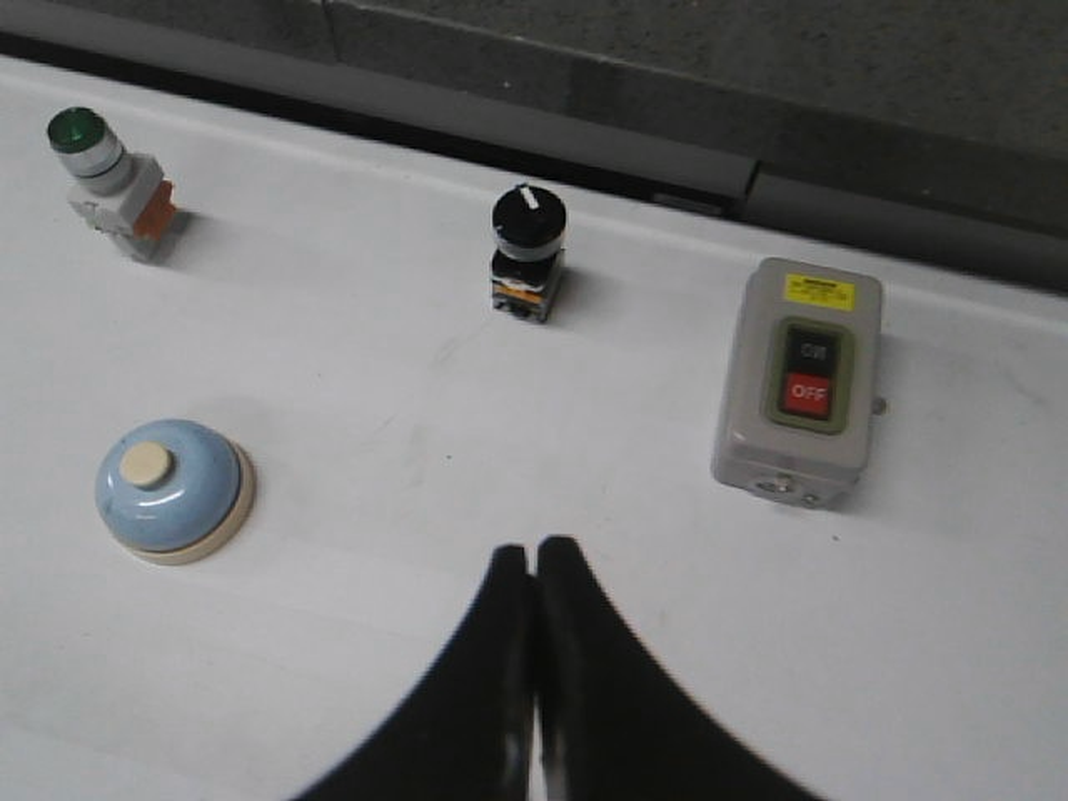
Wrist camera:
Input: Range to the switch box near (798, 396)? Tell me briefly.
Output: 13.7 inches.
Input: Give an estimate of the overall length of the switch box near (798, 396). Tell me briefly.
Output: My estimate is 4.3 inches.
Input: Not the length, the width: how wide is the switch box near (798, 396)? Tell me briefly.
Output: Something like 2.4 inches.
